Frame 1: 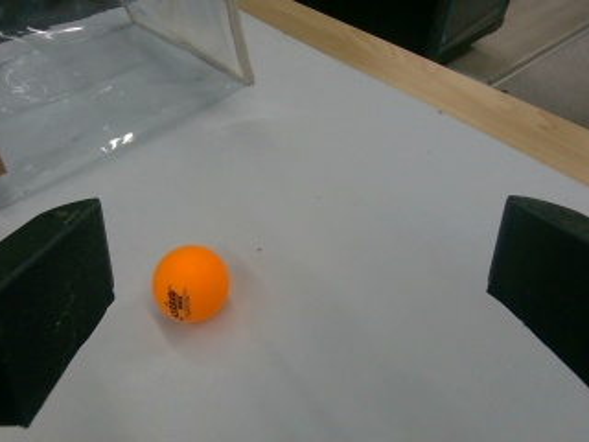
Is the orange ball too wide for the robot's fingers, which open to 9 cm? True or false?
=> false
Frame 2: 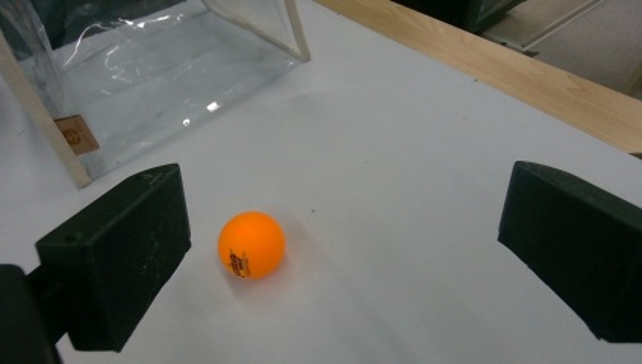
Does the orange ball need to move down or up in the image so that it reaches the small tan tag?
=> up
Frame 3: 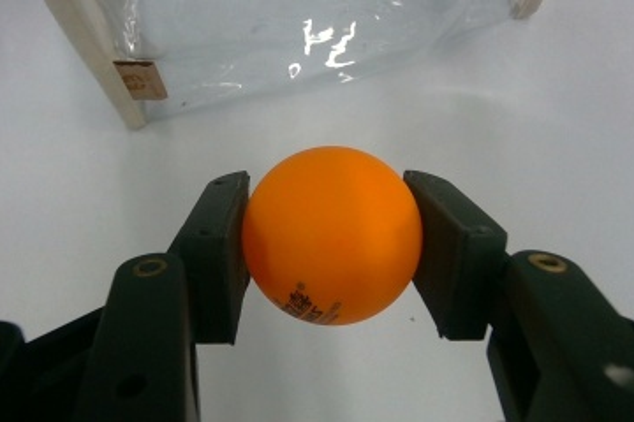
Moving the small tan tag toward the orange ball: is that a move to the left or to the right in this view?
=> right
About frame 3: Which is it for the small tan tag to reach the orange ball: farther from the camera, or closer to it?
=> closer
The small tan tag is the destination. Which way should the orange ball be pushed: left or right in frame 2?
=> left
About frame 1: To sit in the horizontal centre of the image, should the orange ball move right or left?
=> right
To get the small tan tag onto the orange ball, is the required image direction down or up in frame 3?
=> down
